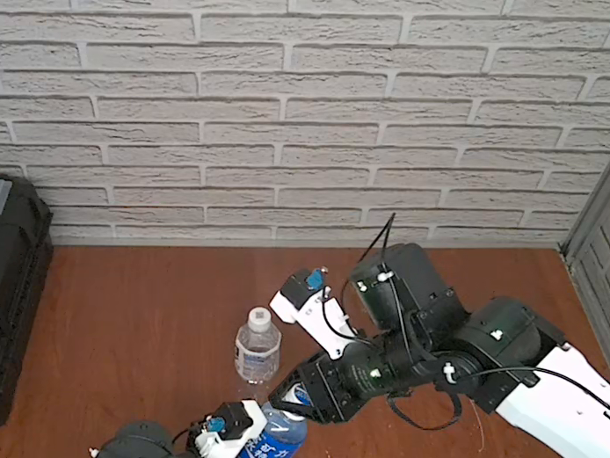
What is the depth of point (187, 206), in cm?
121.0
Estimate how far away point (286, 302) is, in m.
0.64
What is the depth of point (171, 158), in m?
1.12
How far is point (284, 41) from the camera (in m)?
0.96
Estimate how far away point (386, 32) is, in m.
0.94
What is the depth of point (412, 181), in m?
1.16
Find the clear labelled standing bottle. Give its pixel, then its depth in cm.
(258, 350), 87.1 cm
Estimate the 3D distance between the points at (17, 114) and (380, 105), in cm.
59.9
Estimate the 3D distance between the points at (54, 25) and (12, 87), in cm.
13.3
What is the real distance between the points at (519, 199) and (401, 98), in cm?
33.2
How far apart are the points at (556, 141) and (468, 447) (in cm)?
55.0
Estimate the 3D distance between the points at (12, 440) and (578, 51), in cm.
104.5
